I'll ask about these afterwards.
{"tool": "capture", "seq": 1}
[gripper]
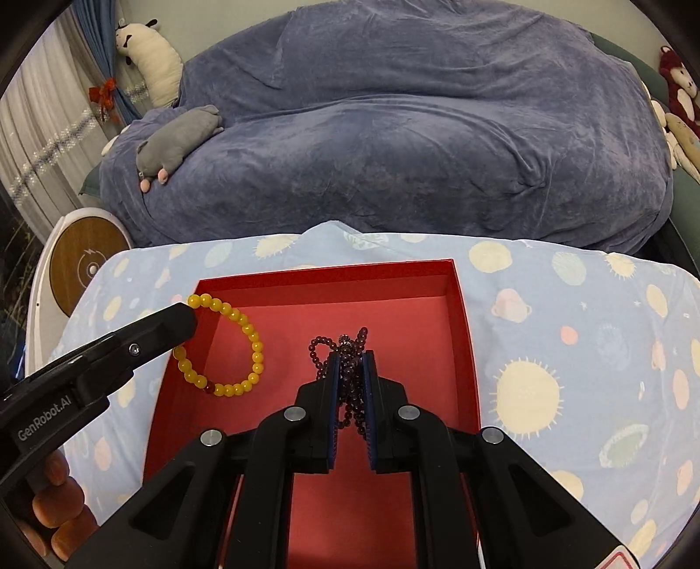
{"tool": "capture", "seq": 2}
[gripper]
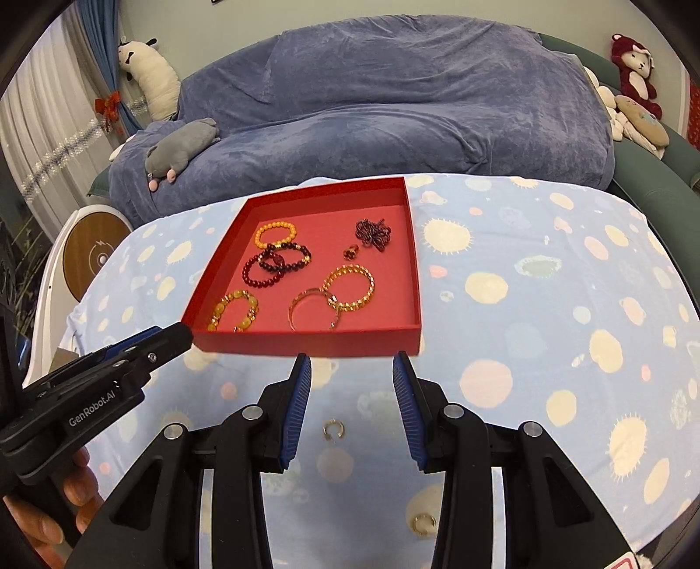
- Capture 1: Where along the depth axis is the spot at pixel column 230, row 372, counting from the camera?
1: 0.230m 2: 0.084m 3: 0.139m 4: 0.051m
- 1
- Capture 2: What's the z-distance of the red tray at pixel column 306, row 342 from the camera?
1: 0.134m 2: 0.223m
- 2
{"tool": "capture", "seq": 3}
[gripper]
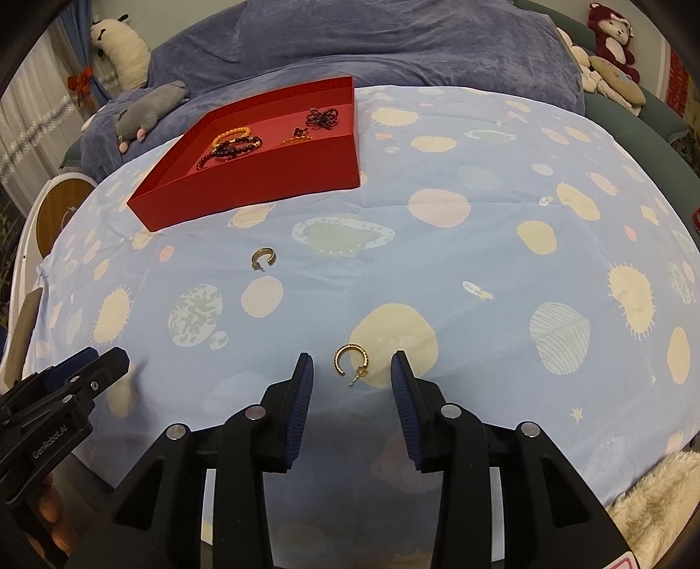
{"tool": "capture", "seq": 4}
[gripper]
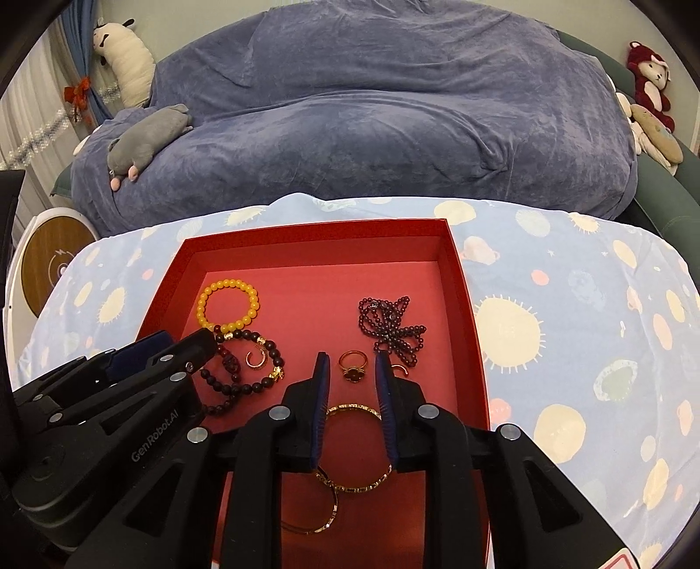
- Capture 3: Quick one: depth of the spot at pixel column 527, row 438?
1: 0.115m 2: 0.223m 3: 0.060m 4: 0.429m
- 3
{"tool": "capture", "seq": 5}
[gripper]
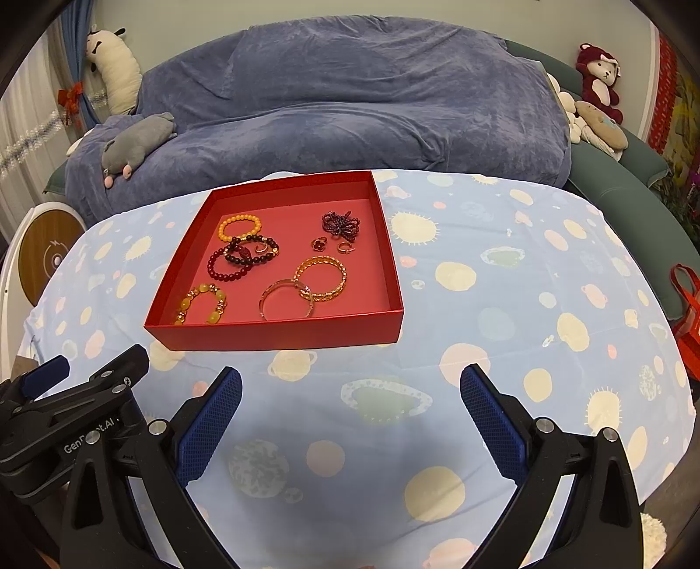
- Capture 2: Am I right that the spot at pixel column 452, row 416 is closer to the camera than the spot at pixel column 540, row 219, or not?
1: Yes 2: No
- 1
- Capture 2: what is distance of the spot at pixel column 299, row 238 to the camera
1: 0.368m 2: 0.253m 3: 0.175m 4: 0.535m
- 1
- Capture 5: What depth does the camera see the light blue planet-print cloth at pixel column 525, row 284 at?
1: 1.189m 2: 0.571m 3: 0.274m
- 3
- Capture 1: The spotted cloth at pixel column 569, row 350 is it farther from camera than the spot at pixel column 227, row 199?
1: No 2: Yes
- 1
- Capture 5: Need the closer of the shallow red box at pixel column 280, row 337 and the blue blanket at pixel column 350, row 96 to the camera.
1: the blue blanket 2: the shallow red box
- 2
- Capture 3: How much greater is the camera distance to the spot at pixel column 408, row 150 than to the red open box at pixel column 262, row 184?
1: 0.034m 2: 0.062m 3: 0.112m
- 1
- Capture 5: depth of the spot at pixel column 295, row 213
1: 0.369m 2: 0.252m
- 1
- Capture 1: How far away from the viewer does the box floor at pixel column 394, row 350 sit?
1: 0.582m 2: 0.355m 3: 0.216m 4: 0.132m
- 3
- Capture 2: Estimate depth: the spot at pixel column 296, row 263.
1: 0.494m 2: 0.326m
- 2
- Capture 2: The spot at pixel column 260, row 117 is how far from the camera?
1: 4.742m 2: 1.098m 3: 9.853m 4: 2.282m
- 2
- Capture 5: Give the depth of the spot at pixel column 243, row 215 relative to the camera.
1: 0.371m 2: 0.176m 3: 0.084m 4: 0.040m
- 1
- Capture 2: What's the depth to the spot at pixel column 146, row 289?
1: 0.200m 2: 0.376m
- 2
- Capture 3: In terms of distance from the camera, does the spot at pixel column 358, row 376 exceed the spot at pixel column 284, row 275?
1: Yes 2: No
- 2
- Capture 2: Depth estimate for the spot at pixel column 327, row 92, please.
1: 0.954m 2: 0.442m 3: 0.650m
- 1
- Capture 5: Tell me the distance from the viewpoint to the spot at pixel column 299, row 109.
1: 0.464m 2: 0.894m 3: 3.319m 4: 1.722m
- 2
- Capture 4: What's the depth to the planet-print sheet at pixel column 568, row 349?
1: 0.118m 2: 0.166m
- 2
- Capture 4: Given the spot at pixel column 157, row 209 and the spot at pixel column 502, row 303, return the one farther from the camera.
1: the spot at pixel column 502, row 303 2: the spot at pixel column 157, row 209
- 2
